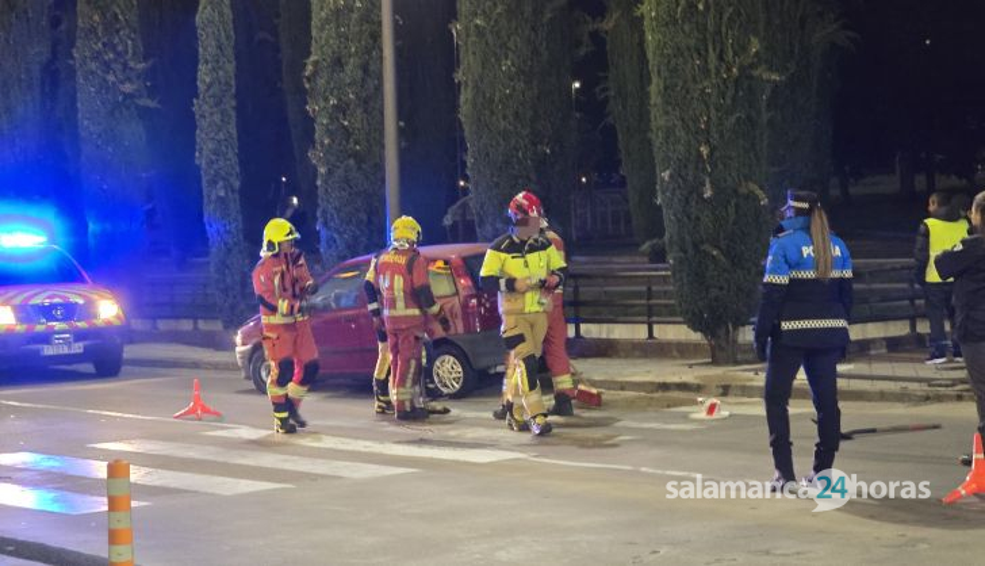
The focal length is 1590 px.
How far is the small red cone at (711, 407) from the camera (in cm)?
1459.0
